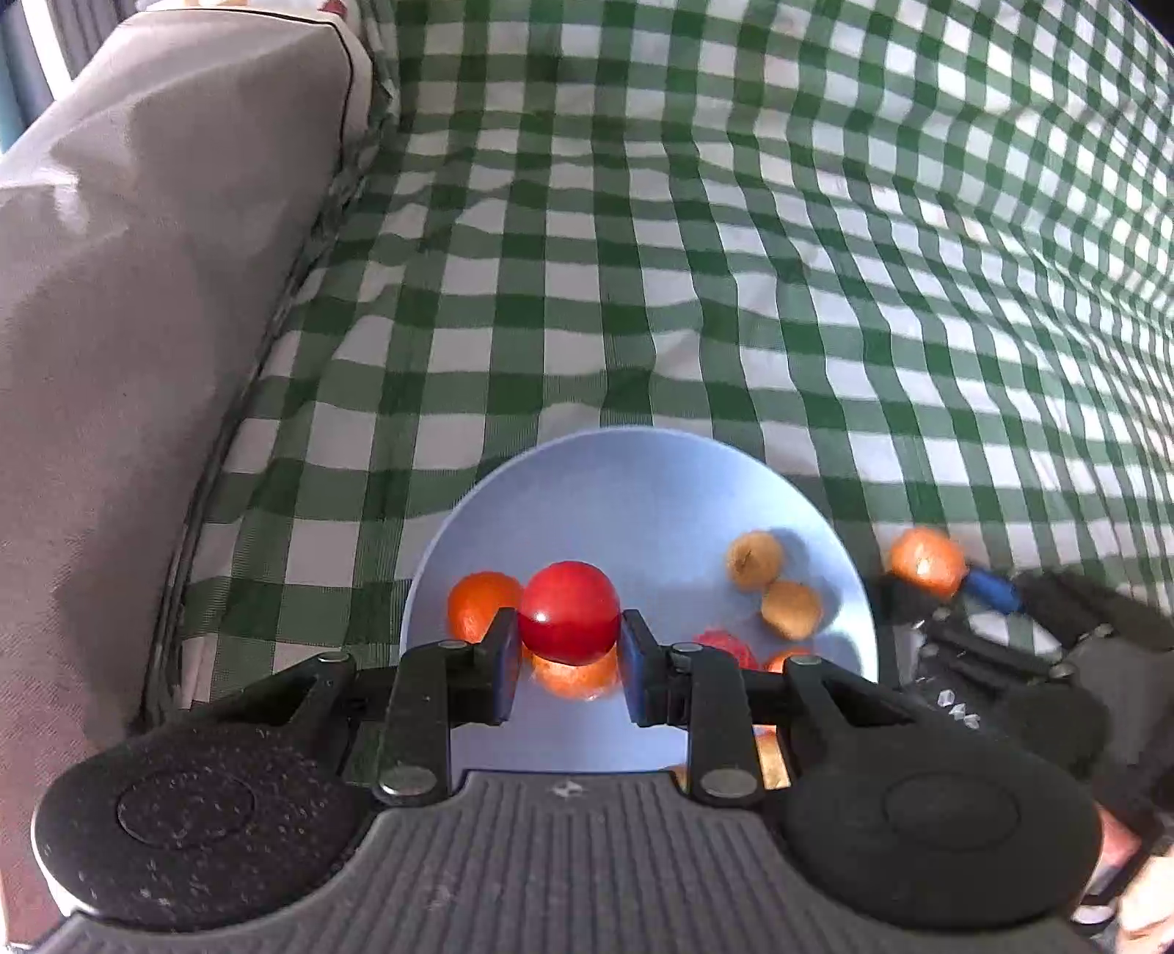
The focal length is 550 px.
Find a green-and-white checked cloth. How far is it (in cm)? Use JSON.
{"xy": [870, 243], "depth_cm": 37.5}
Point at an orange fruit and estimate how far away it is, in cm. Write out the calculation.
Position in the image: (475, 601)
Edges: (449, 630), (507, 576)
Apparent size = sqrt((507 - 449)^2 + (630 - 576)^2) = 79 px
Actual size ≈ 2.9 cm
Distance = focal length * actual size / apparent size = 550 * 2.9 / 79 = 20.2 cm
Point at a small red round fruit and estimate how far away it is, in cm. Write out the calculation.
Position in the image: (569, 610)
Edges: (569, 561), (569, 664)
Apparent size = 664 - 561 = 103 px
Actual size ≈ 2.7 cm
Distance = focal length * actual size / apparent size = 550 * 2.7 / 103 = 14.4 cm
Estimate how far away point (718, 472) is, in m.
0.24
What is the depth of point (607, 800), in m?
0.06
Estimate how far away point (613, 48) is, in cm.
35.0
